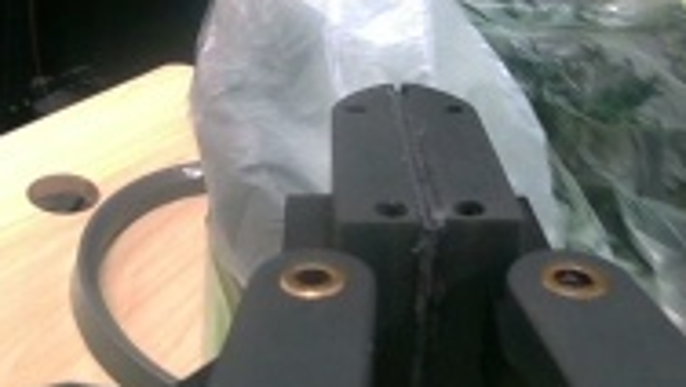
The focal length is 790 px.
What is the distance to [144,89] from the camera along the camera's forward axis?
27.93 inches

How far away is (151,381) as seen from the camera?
1.371 ft

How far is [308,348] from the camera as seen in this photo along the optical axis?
0.065 metres

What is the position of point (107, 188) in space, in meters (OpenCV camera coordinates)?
(-0.171, -0.005, 0.571)

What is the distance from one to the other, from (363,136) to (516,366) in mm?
38

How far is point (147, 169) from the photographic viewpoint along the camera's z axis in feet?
1.982

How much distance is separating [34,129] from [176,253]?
18.2cm

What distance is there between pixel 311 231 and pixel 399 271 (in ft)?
0.042

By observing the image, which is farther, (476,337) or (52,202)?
(52,202)

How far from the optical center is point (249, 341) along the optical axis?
6.6 cm

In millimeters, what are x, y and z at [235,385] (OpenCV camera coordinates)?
(-8, 14, 61)

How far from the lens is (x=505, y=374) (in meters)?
0.081

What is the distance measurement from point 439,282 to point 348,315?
0.059 feet

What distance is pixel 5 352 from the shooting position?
0.427 meters

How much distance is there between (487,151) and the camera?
0.314 feet

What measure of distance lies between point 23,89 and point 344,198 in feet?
5.396

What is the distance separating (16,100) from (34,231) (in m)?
1.187

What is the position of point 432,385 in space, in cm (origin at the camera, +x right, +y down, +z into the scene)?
(0.9, 2.0, 8.7)

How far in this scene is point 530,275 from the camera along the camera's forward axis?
76 millimetres
